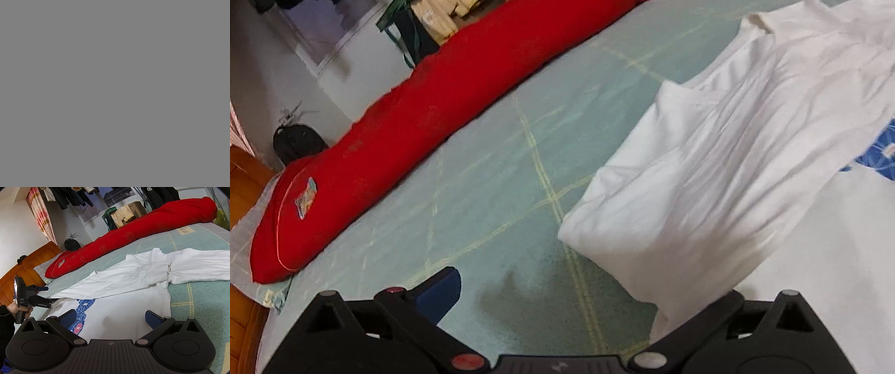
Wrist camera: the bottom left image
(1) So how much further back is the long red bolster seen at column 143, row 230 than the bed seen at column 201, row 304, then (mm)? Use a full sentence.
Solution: The distance from the camera to the long red bolster seen at column 143, row 230 exceeds that to the bed seen at column 201, row 304 by 383 millimetres.
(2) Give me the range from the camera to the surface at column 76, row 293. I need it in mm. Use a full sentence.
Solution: The surface at column 76, row 293 is at a depth of 318 millimetres.
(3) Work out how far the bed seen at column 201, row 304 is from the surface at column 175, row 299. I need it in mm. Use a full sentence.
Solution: The direct distance between the bed seen at column 201, row 304 and the surface at column 175, row 299 works out to 46 millimetres.
